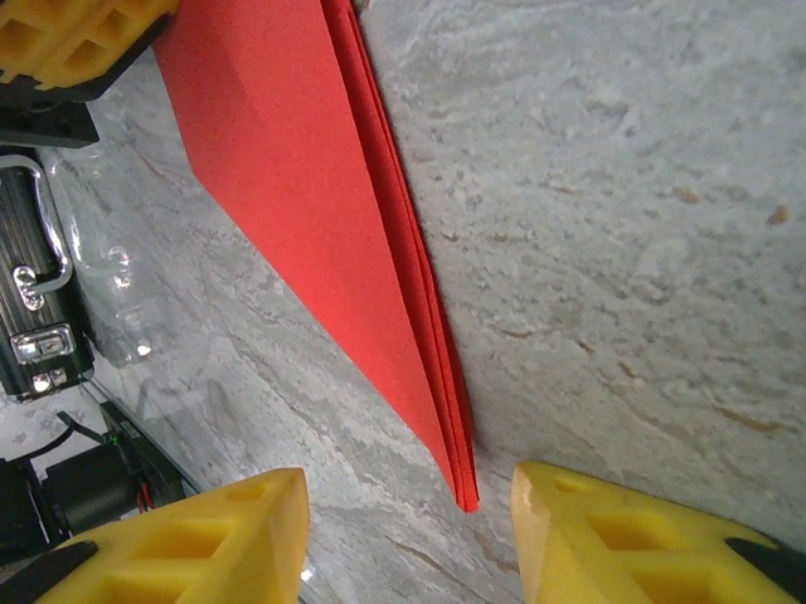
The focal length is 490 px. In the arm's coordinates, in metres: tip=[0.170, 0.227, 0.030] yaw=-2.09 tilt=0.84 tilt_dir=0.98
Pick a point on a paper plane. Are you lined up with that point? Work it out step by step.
Paper plane: pixel (302, 189)
Spot straight below the gripper: (458, 455)
Gap right in the picture ≈ -0.048 m
Gap up in the picture ≈ 0.050 m
Picture right, in the arm's axes = (cos(yaw), sin(yaw)) = (cos(-2.09), sin(-2.09)) = (-0.496, -0.868)
Picture up, in the arm's axes = (-sin(yaw), cos(yaw)) = (0.868, -0.496)
Move = gap right × picture right + gap up × picture up = -0.048 × (-0.496, -0.868) + 0.050 × (0.868, -0.496) = (0.067, 0.017) m
Goal = tip + move = (0.170, 0.227) + (0.067, 0.017) = (0.237, 0.244) m
Distance to move = √(0.067² + 0.017²) = 0.069 m
Lined up (within 0.02 m)? 0.069 ≥ 0.02, so no
